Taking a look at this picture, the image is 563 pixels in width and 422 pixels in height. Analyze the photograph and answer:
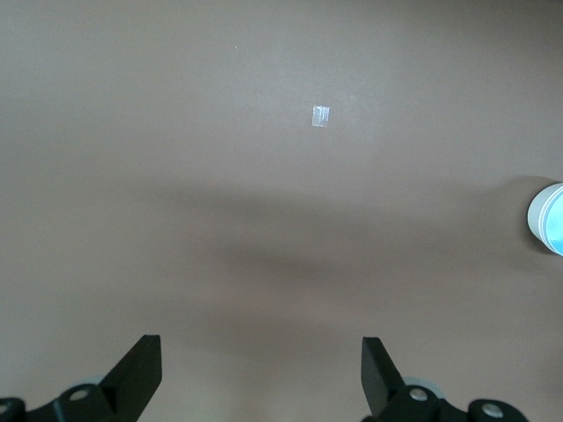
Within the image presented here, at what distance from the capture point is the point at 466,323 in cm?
59.3

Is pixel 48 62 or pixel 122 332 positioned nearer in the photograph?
pixel 48 62

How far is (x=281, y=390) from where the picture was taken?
0.635 m

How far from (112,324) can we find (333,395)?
0.428 meters

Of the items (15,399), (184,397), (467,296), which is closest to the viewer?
(15,399)

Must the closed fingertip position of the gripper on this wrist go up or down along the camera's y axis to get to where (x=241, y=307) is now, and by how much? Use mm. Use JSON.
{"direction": "down", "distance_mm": 100}

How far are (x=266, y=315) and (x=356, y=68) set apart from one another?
0.430 m

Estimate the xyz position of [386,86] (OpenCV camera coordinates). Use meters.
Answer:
(0.153, -0.192, 0.509)

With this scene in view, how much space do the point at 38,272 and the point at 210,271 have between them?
0.306 meters

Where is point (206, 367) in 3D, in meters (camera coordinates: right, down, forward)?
(-0.144, 0.284, 0.628)

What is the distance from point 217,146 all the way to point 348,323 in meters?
0.376

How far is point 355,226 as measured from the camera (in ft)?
1.838

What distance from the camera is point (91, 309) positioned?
1.989 ft

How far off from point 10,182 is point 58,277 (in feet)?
0.577

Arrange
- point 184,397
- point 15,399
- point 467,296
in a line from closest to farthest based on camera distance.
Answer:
point 15,399 → point 467,296 → point 184,397

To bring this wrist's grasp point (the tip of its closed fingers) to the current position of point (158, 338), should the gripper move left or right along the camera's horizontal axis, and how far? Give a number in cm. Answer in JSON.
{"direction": "left", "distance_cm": 5.1}

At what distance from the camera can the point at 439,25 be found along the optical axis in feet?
1.603

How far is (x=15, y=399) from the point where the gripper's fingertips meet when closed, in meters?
0.094

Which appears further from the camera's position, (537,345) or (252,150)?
(537,345)

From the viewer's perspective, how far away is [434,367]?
61.3 cm

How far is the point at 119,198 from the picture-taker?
1.833 feet

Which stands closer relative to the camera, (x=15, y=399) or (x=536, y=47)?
(x=15, y=399)

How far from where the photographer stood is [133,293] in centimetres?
59.7

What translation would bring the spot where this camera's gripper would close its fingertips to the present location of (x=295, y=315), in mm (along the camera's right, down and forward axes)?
(29, 114, 434)

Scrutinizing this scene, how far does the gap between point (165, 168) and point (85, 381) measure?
44.2 centimetres

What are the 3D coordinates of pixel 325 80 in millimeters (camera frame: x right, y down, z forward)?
(63, -202, 510)

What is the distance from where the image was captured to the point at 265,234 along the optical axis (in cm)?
56.6
